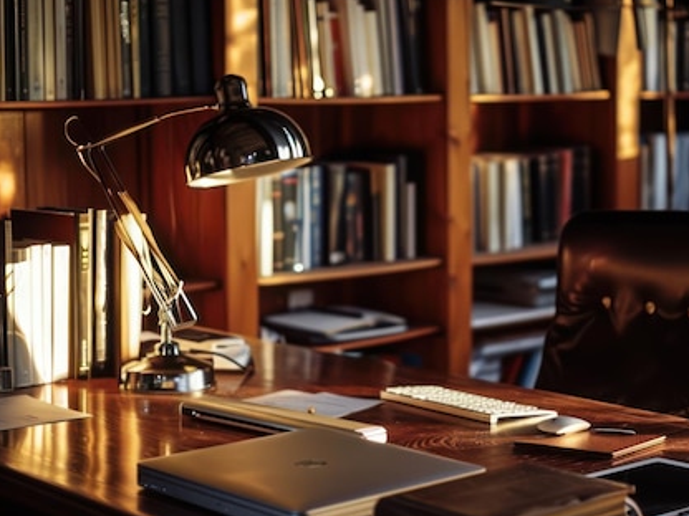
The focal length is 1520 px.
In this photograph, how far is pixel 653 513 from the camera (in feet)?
6.04

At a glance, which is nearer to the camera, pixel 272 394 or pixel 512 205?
pixel 272 394

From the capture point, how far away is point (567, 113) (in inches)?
179

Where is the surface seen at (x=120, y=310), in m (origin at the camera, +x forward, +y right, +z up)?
(2.87, -0.42, -0.10)

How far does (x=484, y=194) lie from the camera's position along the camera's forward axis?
166 inches

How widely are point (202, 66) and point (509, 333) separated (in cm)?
137

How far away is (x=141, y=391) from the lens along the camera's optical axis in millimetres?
2694

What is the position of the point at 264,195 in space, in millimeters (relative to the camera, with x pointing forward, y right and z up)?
(3718, -196, 152)

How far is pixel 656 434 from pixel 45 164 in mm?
1777

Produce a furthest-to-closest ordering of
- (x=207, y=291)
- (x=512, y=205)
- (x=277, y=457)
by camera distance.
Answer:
(x=512, y=205) > (x=207, y=291) > (x=277, y=457)

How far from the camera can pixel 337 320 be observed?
12.7 feet

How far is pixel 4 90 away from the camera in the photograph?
3215 millimetres

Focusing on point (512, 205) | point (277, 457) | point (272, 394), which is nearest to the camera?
point (277, 457)

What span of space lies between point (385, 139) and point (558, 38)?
614mm

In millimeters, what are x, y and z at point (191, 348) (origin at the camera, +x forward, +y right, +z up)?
(2927, -294, -173)

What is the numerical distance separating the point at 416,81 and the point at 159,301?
136 cm

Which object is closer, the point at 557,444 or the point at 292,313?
the point at 557,444

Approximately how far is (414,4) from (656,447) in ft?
6.48

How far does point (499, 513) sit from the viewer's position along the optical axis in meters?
1.63

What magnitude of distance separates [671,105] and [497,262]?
775mm

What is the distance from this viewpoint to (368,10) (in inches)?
153

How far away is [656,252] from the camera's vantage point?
9.20ft

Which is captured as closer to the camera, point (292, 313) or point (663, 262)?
point (663, 262)
